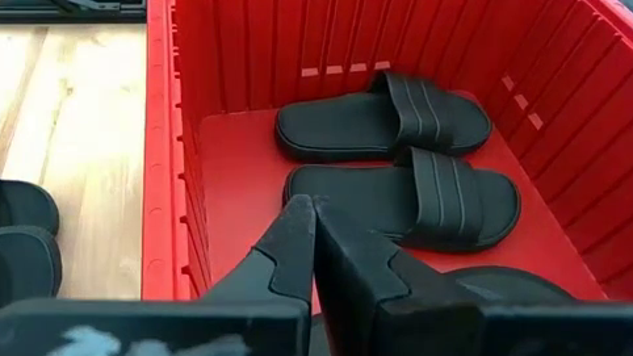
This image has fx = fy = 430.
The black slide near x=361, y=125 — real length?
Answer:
0.26 m
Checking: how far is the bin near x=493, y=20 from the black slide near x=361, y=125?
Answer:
0.21 m
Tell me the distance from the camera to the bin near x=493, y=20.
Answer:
0.52 m
